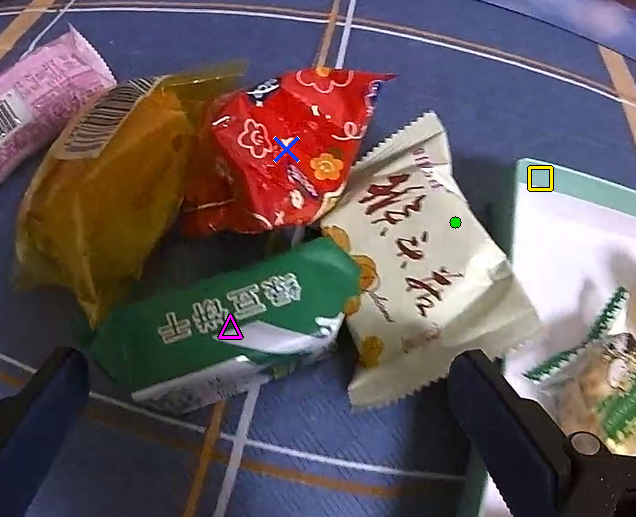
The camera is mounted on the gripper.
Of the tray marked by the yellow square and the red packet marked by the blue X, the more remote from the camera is the tray.
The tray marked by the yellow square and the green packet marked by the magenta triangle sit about 12.8 cm from each other.
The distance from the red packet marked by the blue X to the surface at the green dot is 5.7 cm.
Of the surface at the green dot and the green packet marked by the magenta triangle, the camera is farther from the surface at the green dot.
